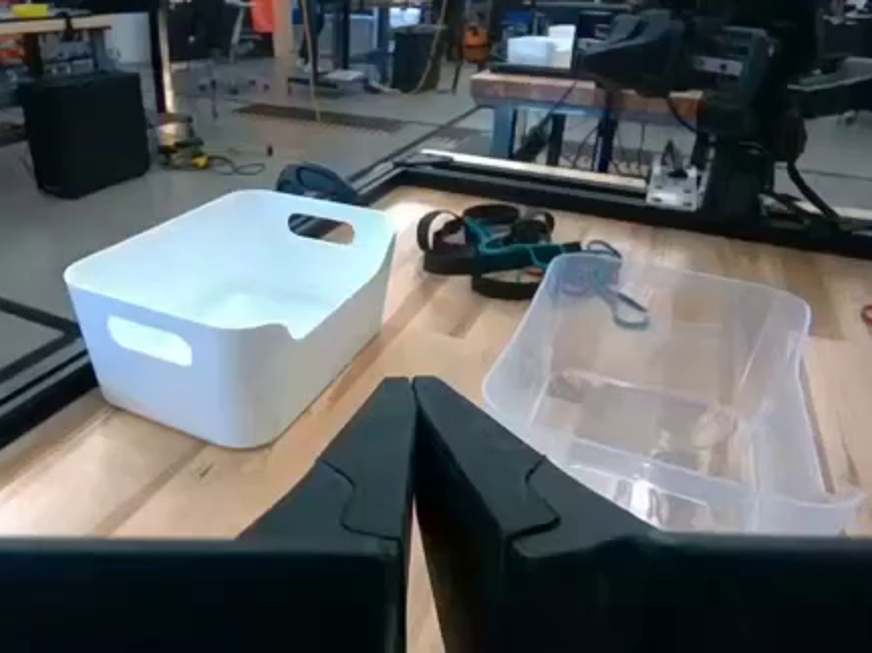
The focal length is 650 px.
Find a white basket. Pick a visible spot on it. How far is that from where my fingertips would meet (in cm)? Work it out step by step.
Where the fingertips would meet: at (417, 410), depth ≈ 11.0 cm
White basket: at (228, 307), depth ≈ 49.3 cm
Ahead = object depth - fingertip depth = 49.3 - 11.0 = 38.3 cm
Right of the fingertips ≈ -10.7 cm
Down from the fingertips ≈ -1.1 cm
Total distance = √(ahead² + right² + down²) = √(38.3² + (-10.7)² + (-1.1)²) = 39.8 cm
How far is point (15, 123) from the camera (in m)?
3.801
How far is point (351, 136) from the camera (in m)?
4.661
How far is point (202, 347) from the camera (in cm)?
32.2
